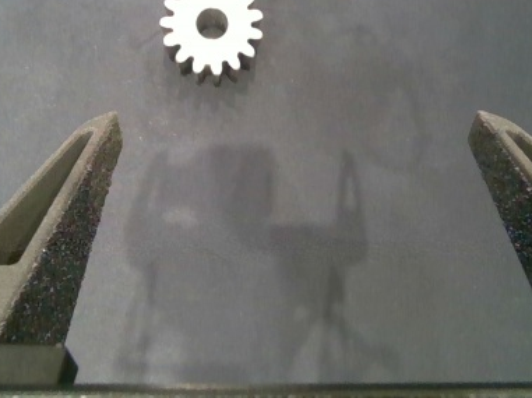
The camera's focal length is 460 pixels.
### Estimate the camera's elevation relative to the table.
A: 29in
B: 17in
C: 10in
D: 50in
C: 10in

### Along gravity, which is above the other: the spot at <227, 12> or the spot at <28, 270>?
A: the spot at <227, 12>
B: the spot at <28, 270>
B: the spot at <28, 270>

